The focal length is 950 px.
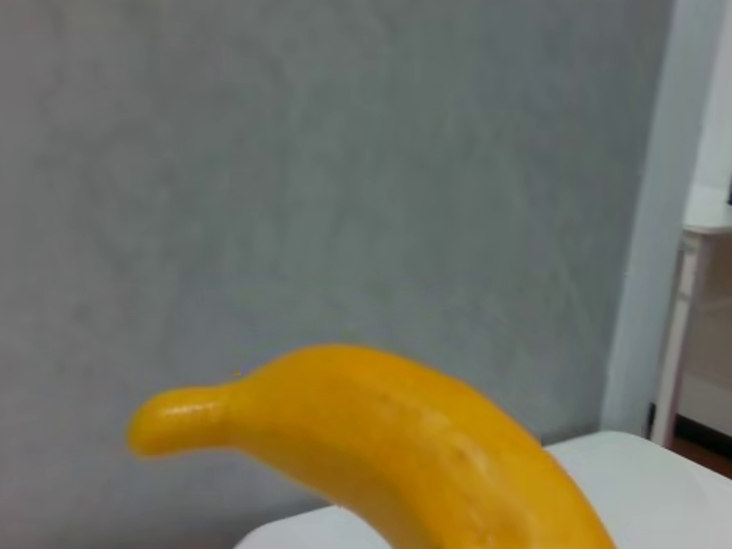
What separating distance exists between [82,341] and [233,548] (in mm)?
188

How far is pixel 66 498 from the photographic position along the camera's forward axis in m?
0.537

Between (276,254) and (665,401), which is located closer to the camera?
(276,254)

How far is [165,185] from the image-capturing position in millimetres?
518

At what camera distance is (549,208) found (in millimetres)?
705

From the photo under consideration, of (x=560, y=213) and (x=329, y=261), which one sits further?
(x=560, y=213)

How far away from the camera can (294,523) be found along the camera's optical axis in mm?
624

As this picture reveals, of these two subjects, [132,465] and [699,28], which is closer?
[132,465]

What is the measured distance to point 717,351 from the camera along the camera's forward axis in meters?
2.313

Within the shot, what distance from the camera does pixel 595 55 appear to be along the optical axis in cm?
68.6

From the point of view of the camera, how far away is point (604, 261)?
0.762 meters

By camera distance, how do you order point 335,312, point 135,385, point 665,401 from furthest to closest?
point 665,401, point 335,312, point 135,385

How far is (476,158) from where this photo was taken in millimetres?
647

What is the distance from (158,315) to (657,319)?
46.8 centimetres

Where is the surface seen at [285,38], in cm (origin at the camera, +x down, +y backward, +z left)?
(-13.4, -53.7, 4.6)

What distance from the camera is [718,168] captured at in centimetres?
228.7

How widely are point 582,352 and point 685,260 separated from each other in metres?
1.139

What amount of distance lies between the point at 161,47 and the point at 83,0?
4.7cm

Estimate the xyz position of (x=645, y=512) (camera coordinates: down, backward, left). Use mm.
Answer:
(169, -693, -197)

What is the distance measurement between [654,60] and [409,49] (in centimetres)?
23.6

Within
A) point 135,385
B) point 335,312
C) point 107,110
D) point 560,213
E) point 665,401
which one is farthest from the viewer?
point 665,401

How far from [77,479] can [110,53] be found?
0.780 feet

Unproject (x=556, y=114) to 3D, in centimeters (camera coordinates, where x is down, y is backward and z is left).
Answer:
(-11.3, -68.0, -13.4)
